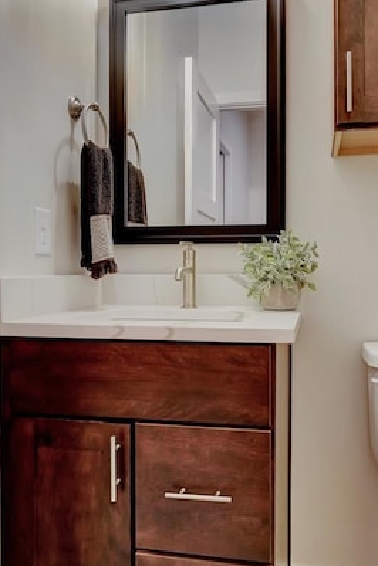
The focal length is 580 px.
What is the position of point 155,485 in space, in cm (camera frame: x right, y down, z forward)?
(-7, 44, 121)

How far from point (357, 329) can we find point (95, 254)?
2.64 feet

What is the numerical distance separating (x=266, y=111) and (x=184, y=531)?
124 cm

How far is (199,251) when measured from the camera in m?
1.85

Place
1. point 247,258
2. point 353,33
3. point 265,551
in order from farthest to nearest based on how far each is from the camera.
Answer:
point 247,258, point 353,33, point 265,551

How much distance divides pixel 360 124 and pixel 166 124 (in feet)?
2.26

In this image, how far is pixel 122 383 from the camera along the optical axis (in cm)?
124

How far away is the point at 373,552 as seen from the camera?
1696 millimetres

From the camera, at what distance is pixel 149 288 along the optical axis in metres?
1.88

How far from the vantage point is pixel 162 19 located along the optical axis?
192 cm

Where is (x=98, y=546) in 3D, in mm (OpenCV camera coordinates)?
(-196, 585, 1243)

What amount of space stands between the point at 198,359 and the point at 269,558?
44 centimetres

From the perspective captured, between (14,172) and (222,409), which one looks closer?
(222,409)

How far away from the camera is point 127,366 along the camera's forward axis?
4.04 ft

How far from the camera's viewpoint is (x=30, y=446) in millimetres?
1299

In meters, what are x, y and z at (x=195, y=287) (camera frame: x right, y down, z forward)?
(0.02, 0.02, 1.79)

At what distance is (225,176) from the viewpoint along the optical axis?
1833mm

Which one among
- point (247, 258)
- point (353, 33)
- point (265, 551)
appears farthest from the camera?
point (247, 258)

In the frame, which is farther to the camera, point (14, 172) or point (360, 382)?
point (360, 382)

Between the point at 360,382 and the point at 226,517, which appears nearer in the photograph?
the point at 226,517

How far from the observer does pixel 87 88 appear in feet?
6.15

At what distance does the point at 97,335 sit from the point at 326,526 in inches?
40.8

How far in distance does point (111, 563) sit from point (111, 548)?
0.03m
